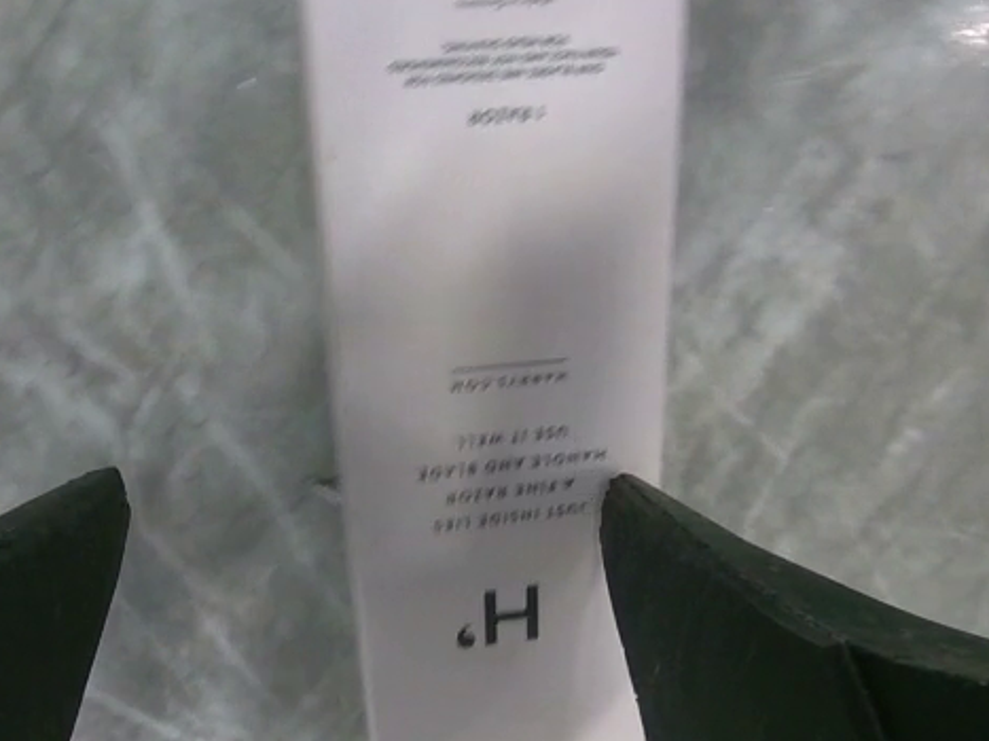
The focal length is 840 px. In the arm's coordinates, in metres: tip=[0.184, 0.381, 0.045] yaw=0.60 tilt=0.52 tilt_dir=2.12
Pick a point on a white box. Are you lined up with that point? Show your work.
White box: at (494, 32)
Where the gripper would land: (356, 492)
Error right in the image ≈ 0.020 m
Error up in the image ≈ 0.076 m
Image right, in the arm's axes = (cos(yaw), sin(yaw)) = (cos(0.60), sin(0.60)) = (0.825, 0.565)
Image up, in the arm's axes = (-sin(yaw), cos(yaw)) = (-0.565, 0.825)
Move = error right × image right + error up × image up = 0.020 × (0.825, 0.565) + 0.076 × (-0.565, 0.825) = (-0.026, 0.074) m
New position = tip + move = (0.184, 0.381) + (-0.026, 0.074) = (0.158, 0.455) m
Distance to move = √((-0.026)² + 0.074²) = 0.078 m
Lined up (within 0.02 m)? 0.078 ≥ 0.02, so no
